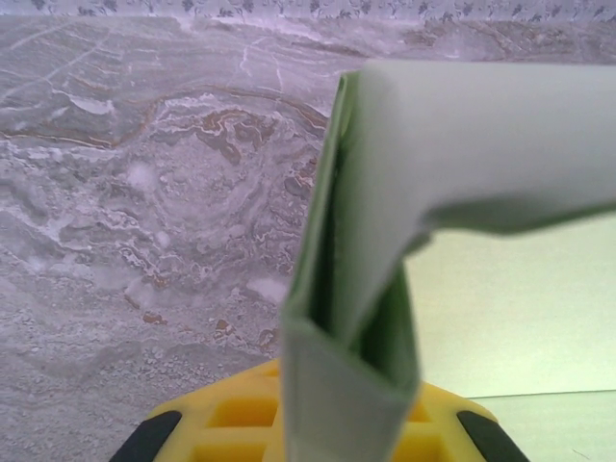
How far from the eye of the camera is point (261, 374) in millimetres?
77

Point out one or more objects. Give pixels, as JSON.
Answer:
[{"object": "paper box", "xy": [384, 241]}]

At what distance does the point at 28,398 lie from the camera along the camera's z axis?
162 mm

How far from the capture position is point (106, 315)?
184 mm

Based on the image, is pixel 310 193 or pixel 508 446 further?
pixel 310 193

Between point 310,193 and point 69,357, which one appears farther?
point 310,193

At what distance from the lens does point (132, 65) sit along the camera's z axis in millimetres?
275

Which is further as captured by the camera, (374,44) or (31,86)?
(374,44)

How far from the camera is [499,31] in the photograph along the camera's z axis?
1.235ft

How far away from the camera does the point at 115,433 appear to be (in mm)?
160

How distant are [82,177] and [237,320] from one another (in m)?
0.128

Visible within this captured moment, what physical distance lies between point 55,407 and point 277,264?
0.393 feet

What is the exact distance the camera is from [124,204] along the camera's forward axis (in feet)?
0.711

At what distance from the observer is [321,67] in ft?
1.002

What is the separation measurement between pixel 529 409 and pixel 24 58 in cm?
35.5

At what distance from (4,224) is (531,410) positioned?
0.835 ft

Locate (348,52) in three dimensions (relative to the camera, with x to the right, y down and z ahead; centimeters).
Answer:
(3.1, -15.3, 32.2)

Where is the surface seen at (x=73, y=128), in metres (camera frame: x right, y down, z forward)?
(-0.153, -0.066, 0.239)
